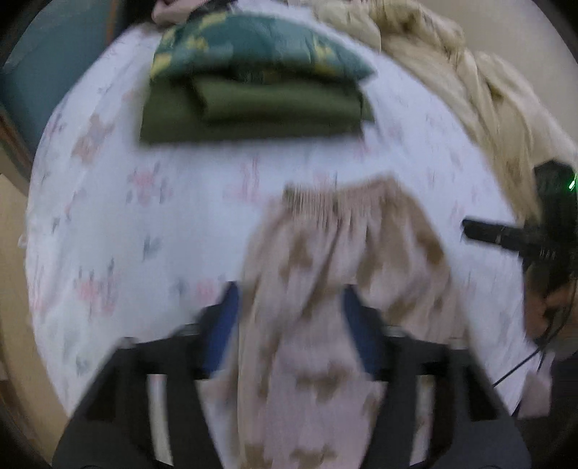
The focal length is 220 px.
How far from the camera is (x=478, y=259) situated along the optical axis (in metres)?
0.27

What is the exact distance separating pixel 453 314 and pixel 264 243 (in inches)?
10.18

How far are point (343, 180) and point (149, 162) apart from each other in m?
0.21

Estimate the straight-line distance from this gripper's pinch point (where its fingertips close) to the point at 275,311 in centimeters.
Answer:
5.2

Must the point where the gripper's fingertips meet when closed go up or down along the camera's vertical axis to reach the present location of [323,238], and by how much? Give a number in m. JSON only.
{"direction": "up", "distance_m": 0.029}

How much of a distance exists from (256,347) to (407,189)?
26.7 cm

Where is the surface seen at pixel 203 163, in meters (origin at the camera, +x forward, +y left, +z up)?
(0.207, 0.088, 0.070)

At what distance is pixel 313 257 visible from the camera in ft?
0.65

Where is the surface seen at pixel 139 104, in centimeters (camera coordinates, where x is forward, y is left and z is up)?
(20.4, 19.7, 16.7)

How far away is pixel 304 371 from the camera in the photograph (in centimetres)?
15.7

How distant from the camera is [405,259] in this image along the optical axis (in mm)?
220

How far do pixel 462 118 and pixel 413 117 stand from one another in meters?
0.28

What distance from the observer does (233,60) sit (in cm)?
17.2

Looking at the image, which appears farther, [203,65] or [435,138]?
[435,138]

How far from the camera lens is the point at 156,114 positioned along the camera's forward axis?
180mm

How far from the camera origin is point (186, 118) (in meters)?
0.19

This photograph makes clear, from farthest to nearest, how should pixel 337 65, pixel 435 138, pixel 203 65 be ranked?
pixel 435 138 → pixel 337 65 → pixel 203 65

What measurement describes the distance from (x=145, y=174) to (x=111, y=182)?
4.1 cm

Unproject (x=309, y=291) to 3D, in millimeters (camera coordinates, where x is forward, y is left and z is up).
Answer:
(184, -17, -51)

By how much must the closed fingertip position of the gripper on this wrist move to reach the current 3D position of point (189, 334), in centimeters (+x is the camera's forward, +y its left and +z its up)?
(-5.8, 3.8, -0.4)

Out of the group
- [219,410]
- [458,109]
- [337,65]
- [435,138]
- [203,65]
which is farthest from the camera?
[458,109]

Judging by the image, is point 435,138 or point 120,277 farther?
point 435,138

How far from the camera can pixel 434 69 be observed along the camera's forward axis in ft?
1.53

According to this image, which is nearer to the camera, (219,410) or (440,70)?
(219,410)

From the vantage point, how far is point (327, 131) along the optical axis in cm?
24.7

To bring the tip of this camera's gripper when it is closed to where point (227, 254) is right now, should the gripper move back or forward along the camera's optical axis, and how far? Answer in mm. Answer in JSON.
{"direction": "forward", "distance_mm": 51}

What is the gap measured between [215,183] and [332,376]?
0.21 m
